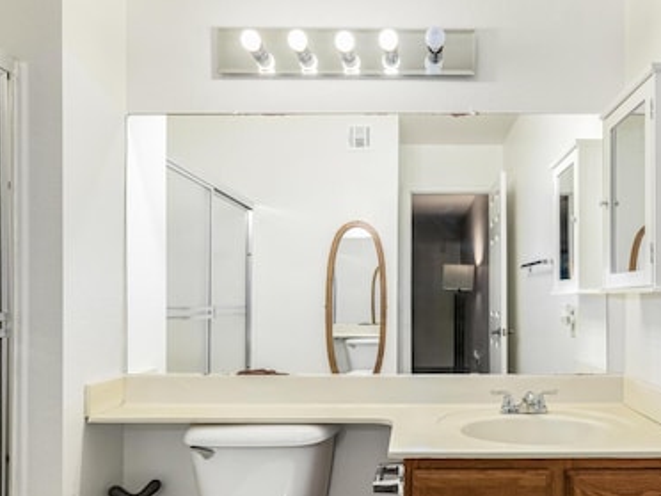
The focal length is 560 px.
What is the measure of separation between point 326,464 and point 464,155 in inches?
48.7

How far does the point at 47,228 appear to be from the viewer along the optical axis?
187 cm

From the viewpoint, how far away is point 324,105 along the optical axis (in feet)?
7.11

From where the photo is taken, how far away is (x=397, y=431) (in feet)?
5.29

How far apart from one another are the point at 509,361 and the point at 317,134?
1107mm

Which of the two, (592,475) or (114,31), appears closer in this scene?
(592,475)

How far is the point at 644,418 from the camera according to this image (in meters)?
1.66

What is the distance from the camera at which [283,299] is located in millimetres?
2203

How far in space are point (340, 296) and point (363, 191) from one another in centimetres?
41

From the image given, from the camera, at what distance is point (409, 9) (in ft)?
6.95

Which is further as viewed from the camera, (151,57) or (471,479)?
(151,57)

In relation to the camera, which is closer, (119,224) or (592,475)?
(592,475)

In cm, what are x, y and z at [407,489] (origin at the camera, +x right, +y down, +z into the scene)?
(20, 63, 141)

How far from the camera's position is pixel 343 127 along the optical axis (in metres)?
2.16

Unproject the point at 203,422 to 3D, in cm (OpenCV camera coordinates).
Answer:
(-41, 58, 190)

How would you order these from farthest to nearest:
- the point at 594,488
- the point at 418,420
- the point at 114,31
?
1. the point at 114,31
2. the point at 418,420
3. the point at 594,488

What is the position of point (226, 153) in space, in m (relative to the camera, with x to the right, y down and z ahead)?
(-0.38, -0.35, 2.25)

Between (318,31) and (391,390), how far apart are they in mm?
1340

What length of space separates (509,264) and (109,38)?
1.61m

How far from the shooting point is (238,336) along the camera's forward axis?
219 centimetres

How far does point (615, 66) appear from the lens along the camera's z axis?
6.54 feet

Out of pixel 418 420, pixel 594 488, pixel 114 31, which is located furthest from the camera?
pixel 114 31

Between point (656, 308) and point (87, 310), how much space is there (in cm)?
182
